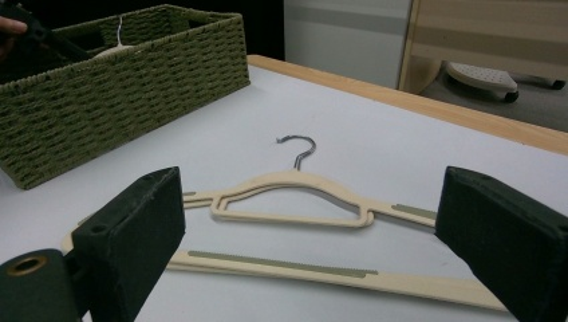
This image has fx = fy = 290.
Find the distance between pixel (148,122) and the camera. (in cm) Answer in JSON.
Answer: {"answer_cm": 42.9}
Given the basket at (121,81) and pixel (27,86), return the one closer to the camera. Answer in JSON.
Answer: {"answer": "pixel (27,86)"}
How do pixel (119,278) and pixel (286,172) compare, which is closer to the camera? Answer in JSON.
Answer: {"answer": "pixel (119,278)"}
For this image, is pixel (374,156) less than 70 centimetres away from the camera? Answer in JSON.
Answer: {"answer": true}
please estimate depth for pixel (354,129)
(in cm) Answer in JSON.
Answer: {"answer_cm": 40.1}
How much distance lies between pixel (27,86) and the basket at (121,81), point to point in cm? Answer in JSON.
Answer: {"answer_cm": 9.6}
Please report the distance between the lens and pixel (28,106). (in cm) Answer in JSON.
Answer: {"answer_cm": 32.5}
